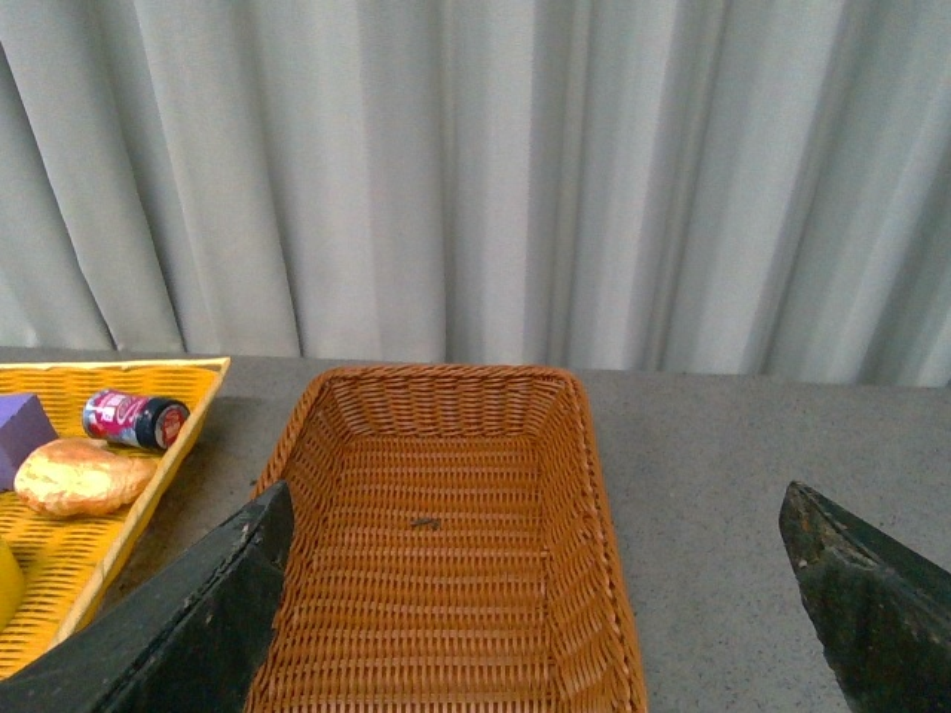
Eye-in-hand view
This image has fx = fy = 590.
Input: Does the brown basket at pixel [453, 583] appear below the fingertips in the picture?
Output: Yes.
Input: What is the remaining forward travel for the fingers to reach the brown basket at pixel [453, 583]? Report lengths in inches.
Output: 7.9in.
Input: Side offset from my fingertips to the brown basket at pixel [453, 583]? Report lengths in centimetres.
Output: Something like 2.4cm to the left.
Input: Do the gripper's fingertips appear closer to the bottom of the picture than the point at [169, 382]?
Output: Yes.
